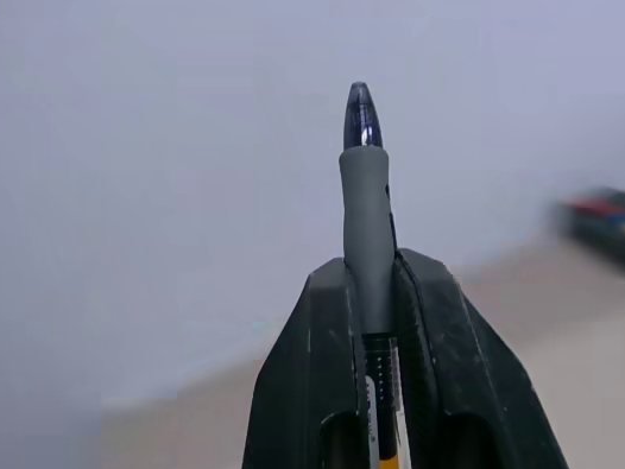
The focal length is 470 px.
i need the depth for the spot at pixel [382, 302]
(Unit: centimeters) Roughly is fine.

It's 9 centimeters away.

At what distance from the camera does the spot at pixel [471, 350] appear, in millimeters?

About 65 millimeters from the camera.

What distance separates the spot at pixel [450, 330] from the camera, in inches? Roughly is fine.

That's 3 inches.

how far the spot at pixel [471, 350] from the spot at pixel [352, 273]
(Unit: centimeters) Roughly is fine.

About 3 centimeters, straight-line.

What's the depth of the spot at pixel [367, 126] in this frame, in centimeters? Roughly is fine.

The camera is 11 centimeters from the spot at pixel [367, 126].

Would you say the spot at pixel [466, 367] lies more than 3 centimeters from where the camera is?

Yes

